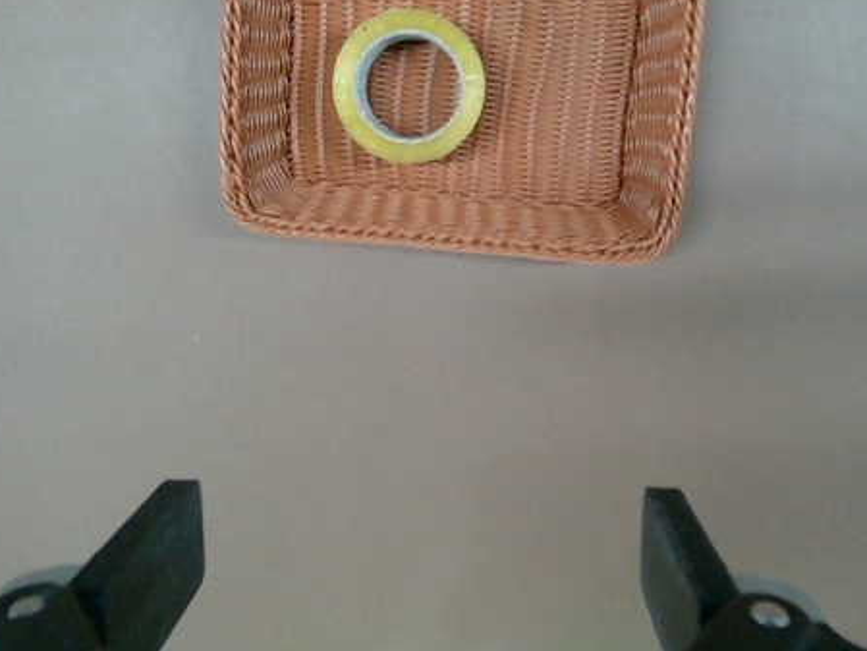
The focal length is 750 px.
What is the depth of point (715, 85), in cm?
60.6
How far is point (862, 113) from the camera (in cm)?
60.7
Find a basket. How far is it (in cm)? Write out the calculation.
Pixel: (263, 64)
Endpoints: (223, 58), (696, 98)
Span in the image = √((696 - 223)² + (98 - 58)²) = 475 px
Physical span ≈ 34.9 cm
Depth = focal length × physical span / span in the image = 750 × 34.9 / 475 = 55.1 cm
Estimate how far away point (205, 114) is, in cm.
61.5
